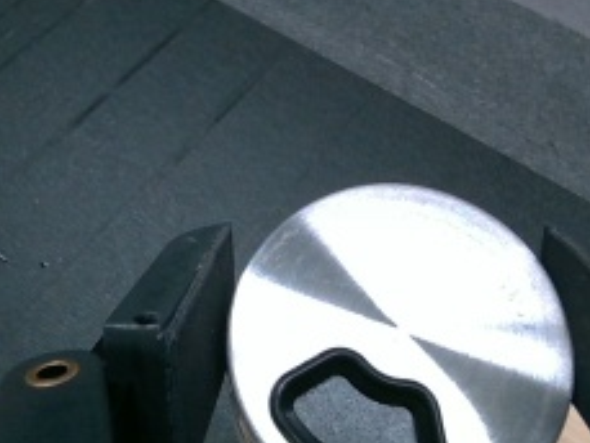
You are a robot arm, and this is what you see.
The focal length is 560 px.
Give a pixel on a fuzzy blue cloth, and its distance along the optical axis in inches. no fuzzy blue cloth in view
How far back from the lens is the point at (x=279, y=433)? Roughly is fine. 3 inches
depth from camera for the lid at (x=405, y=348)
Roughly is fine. 3 inches
